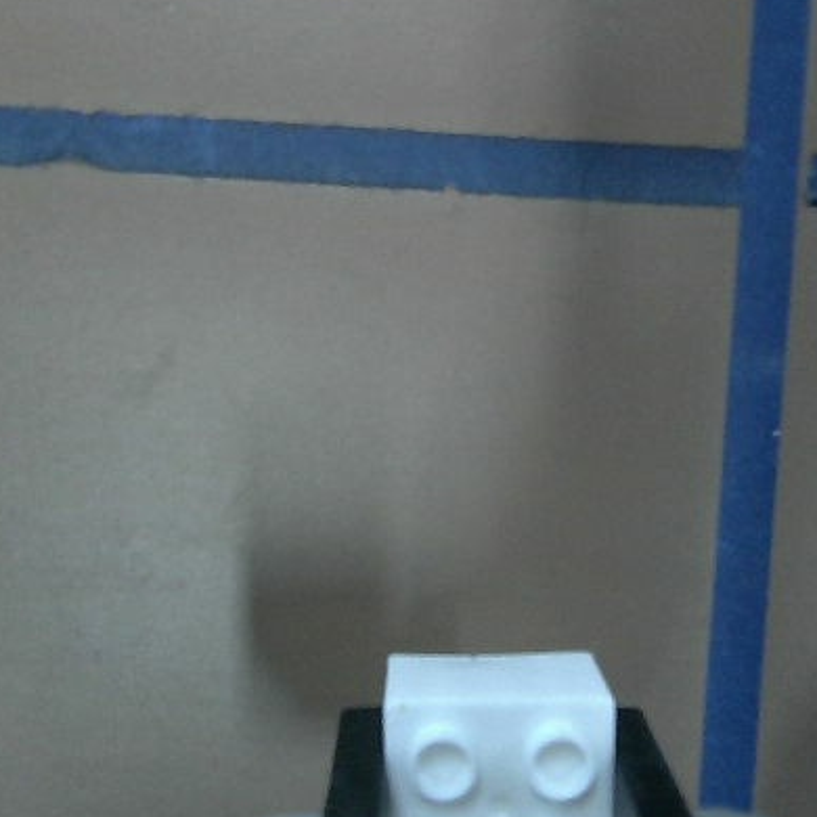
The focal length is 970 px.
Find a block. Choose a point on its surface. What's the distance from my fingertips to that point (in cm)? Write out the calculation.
Where the fingertips would meet: at (501, 756), depth ~ 16.0 cm
Block: at (497, 740), depth ~ 13.7 cm
Ahead = object depth - fingertip depth = 13.7 - 16.0 = -2.3 cm
Right of the fingertips ~ -0.2 cm
Down from the fingertips ~ -1.1 cm
Total distance = sqrt(ahead**2 + right**2 + down**2) = sqrt((-2.3)**2 + (-0.2)**2 + (-1.1)**2) = 2.6 cm
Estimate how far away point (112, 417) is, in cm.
17.2
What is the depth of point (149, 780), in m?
0.177
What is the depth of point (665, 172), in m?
0.172
